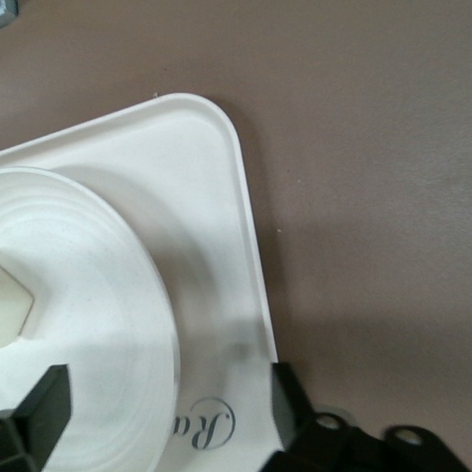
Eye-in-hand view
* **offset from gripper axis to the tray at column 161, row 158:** 0.7 centimetres left; 9.5 centimetres up
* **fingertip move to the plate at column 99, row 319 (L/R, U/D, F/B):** 4.4 centimetres left; 0.4 centimetres up; 5.8 centimetres forward
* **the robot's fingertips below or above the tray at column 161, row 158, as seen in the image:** below
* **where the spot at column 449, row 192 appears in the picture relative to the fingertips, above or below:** above
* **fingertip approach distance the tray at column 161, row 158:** 5.2 centimetres
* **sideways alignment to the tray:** 0.7 centimetres left
